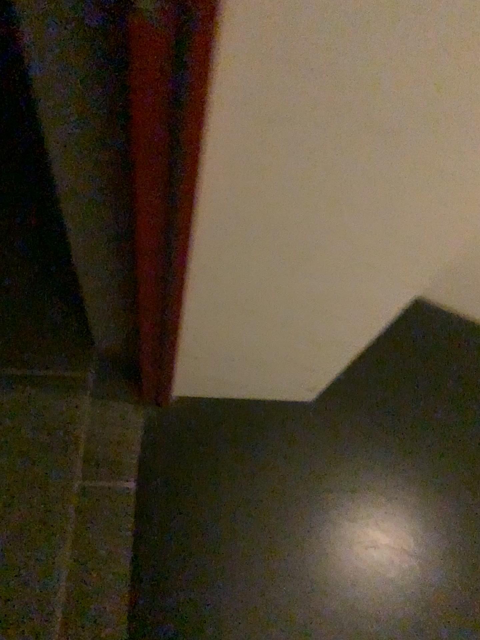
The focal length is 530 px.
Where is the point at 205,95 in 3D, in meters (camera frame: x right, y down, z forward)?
(-0.03, -0.17, 0.41)

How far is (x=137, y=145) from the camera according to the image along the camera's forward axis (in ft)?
1.62

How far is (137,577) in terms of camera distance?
98cm

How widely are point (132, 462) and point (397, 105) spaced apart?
0.86 meters

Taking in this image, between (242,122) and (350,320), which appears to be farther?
(350,320)

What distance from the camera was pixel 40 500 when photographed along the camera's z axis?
1.01 meters

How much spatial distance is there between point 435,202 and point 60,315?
2.90 feet

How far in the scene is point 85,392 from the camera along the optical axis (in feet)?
3.62

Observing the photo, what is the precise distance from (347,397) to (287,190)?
0.76m

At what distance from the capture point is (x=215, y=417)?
1.12 meters

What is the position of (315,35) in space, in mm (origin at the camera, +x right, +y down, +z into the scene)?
(51, -189, 357)

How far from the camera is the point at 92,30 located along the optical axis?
456mm

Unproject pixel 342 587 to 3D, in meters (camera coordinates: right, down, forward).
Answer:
(0.20, 0.53, 1.02)

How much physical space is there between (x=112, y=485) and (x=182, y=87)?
0.82 metres

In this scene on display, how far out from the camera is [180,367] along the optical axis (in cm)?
98

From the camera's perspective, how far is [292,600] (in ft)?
3.26

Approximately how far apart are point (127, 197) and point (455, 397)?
0.94 metres

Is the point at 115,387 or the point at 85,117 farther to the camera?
the point at 115,387

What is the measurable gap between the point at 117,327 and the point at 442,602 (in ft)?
2.71

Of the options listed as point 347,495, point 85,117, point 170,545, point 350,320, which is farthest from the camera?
point 347,495

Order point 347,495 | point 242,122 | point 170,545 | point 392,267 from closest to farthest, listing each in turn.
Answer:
1. point 242,122
2. point 392,267
3. point 170,545
4. point 347,495

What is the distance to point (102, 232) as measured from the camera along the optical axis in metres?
0.65

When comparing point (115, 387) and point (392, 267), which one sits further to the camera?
point (115, 387)
